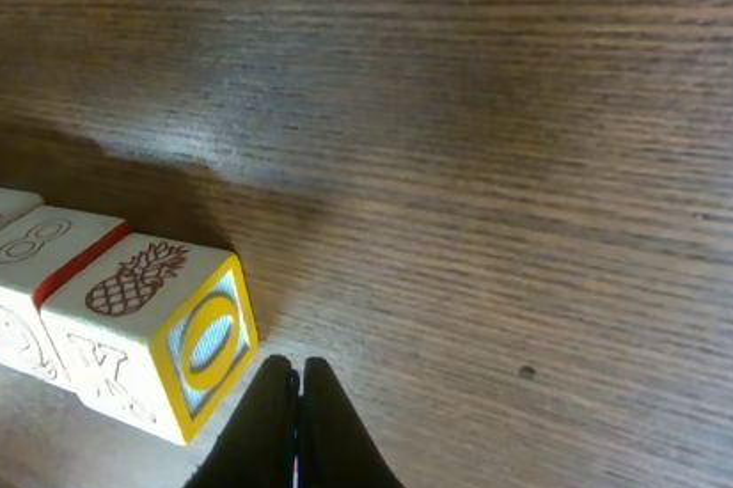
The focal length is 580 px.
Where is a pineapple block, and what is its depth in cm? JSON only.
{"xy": [149, 320], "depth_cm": 10.8}
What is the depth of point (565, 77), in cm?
8.0
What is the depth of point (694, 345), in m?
0.088
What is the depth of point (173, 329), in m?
0.109
